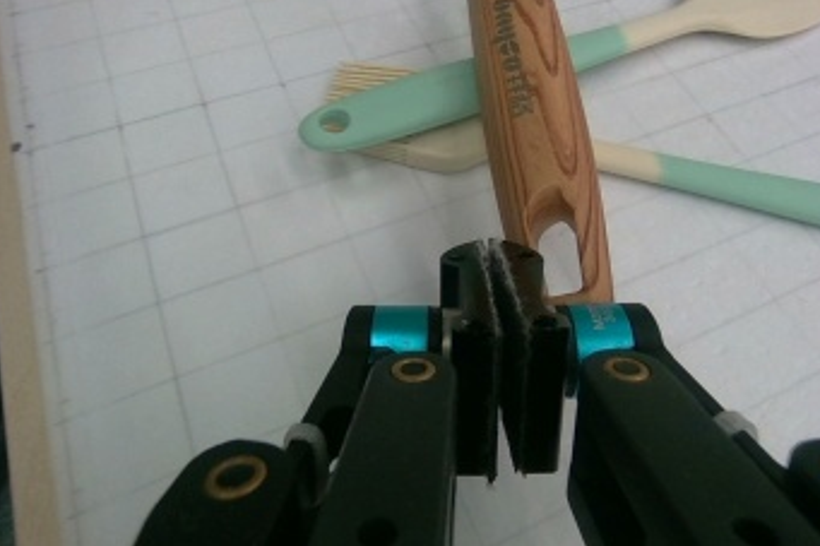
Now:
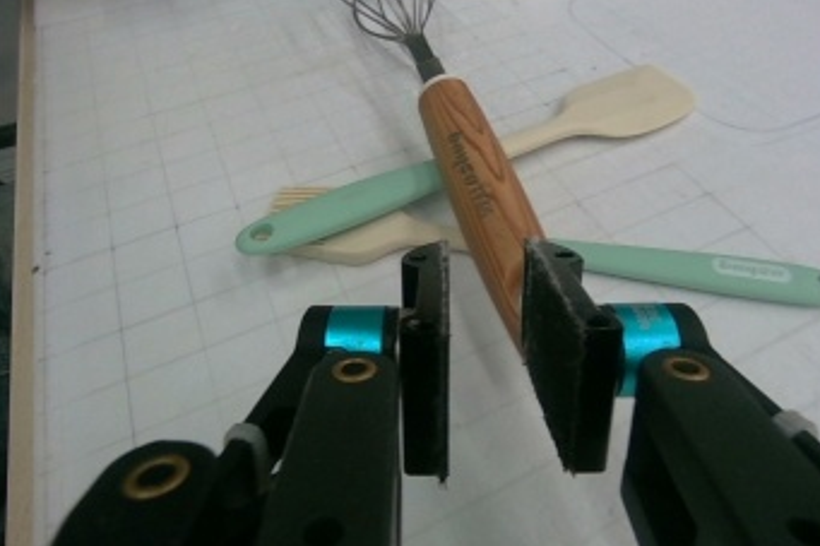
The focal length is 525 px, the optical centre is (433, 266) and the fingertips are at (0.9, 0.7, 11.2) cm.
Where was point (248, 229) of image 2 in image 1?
[316, 115]
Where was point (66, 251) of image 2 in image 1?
[55, 125]
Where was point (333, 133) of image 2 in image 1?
out of view
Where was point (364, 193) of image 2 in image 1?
[450, 83]
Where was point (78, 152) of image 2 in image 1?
out of view
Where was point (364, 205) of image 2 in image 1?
[454, 99]
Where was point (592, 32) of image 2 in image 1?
out of view
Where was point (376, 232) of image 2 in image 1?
[472, 133]
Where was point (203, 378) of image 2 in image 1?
[260, 308]
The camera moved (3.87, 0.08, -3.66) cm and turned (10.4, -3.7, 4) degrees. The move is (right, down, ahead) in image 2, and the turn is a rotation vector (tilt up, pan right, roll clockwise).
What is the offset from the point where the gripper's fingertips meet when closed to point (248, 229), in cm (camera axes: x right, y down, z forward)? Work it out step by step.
Match in image 1: (316, 115)
Lens distortion: small
With the camera's turn undone = (316, 115) rotated by (-10.4, 3.7, -4) degrees = (348, 222)
Shift in x = 348 - 248 = 100 px
Pixels from centre = 348 - 433 = -85 px
Depth = (focal length * move right - pixels from centre * move ahead) / shift = (525 * 3.87 - (-85) * (-3.66)) / 100 = (2031.75 - 311.1) / 100 = 1720.65 / 100 = 17.2 cm
Right of the camera = (x - centre x) * depth / focal length = (248 - 433) * 17.2 / 525 = -6.1 cm
Down from the camera = (y - centre y) * depth / focal length = (229 - 266) * 17.2 / 525 = -1.2 cm
Offset = (right, down, depth) - fingertips = (-6.1, -1.2, 17.2) - (0.9, 0.7, 11.2) = (-7.0, -1.9, 6.0) cm
Would closing now pinch that exact spot? no
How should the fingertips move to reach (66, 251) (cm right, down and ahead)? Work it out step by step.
Match in image 1: (55, 125)
Lens distortion: small
With the camera's turn undone = (55, 125) rotated by (-10.4, 3.7, -4) degrees = (108, 251)
Shift in x = 108 - 66 = 42 px
Pixels from centre = 108 - 433 = -325 px
Depth = (focal length * move right - pixels from centre * move ahead) / shift = (525 * 3.87 - (-325) * (-3.66)) / 42 = (2031.75 - 1189.5) / 42 = 842.25 / 42 = 20.1 cm
Right of the camera ≈ -14.3 cm
Down from the camera ≈ -0.6 cm
Offset = (right, down, depth) - fingertips = (-14.3, -0.6, 20.1) - (0.9, 0.7, 11.2) = (-15.2, -1.3, 8.9) cm
Would closing now pinch that exact spot? no
